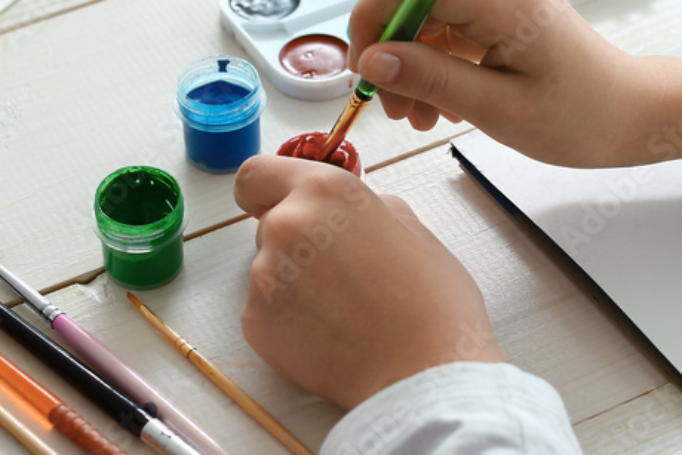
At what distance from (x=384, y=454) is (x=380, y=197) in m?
0.18

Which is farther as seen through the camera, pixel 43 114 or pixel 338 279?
pixel 43 114

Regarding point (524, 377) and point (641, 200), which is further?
point (641, 200)

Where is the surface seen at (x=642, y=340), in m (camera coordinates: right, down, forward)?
(0.18, 0.07, 0.71)

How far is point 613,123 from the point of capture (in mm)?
779

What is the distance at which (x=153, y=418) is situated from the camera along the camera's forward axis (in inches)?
26.6

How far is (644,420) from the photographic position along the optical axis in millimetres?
671

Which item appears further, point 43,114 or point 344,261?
point 43,114

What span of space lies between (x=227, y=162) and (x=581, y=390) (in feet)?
0.93

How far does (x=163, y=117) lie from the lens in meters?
0.87

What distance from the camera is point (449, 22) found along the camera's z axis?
2.49 feet

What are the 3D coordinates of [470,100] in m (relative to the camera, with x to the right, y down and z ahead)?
(0.08, -0.08, 0.75)

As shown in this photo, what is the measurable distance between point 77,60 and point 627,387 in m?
0.47

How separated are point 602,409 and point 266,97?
0.34 meters

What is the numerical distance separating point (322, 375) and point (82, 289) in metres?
0.17

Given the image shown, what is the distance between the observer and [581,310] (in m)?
0.73

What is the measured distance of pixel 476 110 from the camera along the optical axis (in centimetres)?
75

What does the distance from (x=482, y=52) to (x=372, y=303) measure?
208 millimetres

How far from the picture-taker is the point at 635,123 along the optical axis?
31.0 inches

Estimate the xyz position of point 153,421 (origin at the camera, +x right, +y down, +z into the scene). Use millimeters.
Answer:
(-98, 102, 670)

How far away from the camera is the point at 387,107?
807mm
